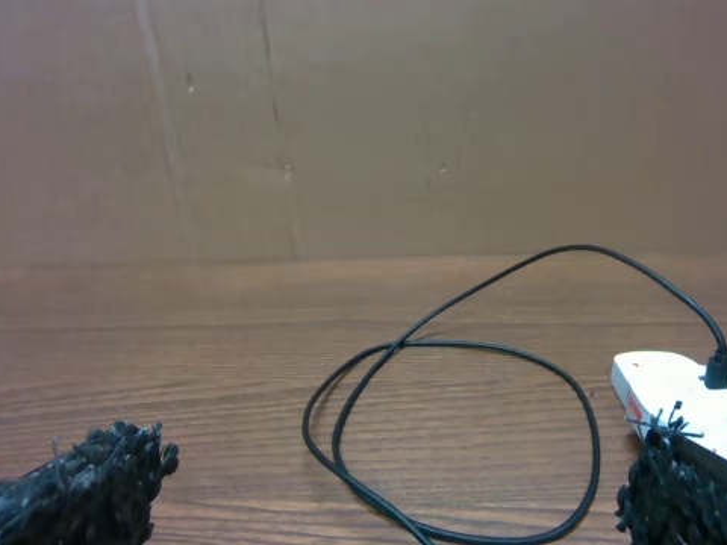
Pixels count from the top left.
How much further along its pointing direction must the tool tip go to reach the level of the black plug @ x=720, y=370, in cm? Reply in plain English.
The fingertips would come level with the black plug @ x=720, y=370 after a forward move of 16.6 centimeters.
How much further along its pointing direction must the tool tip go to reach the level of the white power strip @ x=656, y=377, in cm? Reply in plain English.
The fingertips would come level with the white power strip @ x=656, y=377 after a forward move of 18.8 centimeters.
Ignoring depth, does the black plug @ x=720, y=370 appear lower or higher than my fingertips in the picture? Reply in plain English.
In the picture, the black plug @ x=720, y=370 appears higher than the fingertips.
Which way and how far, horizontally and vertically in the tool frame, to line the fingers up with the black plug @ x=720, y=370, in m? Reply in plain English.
In the gripper's own frame, pointing the fingers straight at the black plug @ x=720, y=370 calls for a shift of 0.186 meters to the right and 0.102 meters down.
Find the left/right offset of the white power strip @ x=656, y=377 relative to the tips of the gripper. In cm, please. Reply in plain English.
To line the gripper up with the white power strip @ x=656, y=377, it needs to move 16.4 centimeters to the right.
